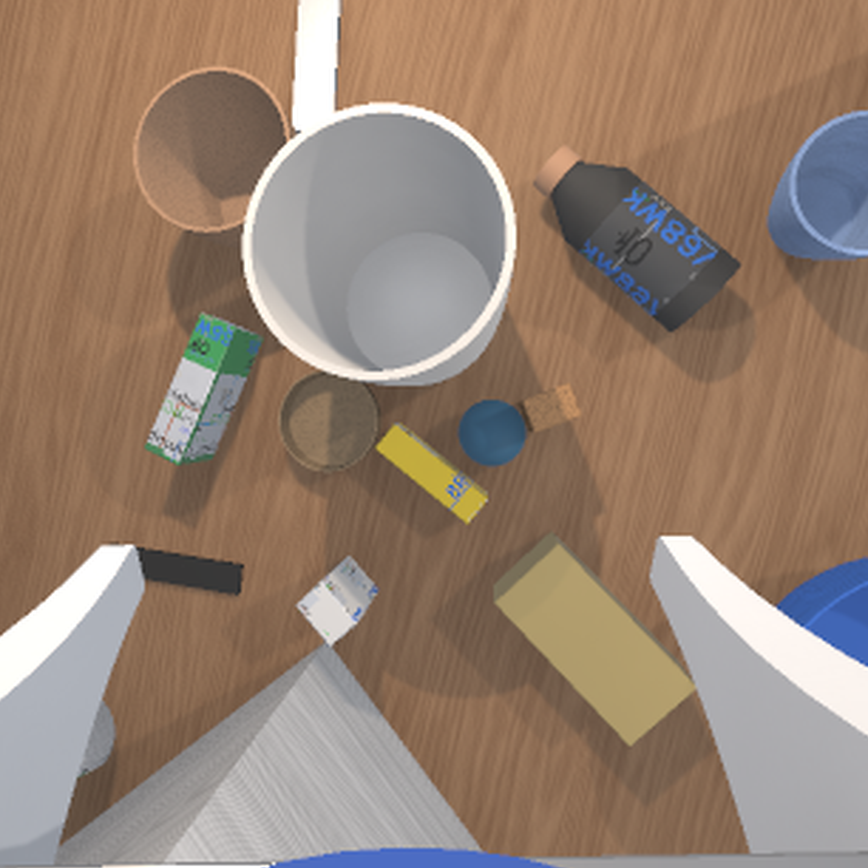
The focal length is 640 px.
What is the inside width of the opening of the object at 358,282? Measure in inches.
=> Roughly 4.4 inches
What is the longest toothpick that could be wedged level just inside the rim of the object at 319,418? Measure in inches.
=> Roughly 2.6 inches
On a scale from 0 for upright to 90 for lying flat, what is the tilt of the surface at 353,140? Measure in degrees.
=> Roughly 0 degrees
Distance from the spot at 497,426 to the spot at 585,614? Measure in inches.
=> Roughly 4.8 inches
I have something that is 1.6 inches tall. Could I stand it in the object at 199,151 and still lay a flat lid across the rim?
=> Yes
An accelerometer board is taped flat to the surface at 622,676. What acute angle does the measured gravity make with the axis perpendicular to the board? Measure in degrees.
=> Roughly 0 degrees
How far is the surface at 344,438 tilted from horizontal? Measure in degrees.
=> Roughly 0 degrees
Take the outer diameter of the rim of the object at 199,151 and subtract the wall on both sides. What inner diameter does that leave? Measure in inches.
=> Roughly 3.6 inches
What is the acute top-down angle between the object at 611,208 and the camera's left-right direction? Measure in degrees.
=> Roughly 43 degrees
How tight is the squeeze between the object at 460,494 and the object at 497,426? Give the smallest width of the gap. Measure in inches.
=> Roughly 0.5 inches
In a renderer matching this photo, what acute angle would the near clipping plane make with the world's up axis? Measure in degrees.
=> Roughly 85 degrees
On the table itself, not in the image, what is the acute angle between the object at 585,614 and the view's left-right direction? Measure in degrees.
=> Roughly 46 degrees
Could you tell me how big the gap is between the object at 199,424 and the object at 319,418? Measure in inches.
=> Roughly 1.5 inches
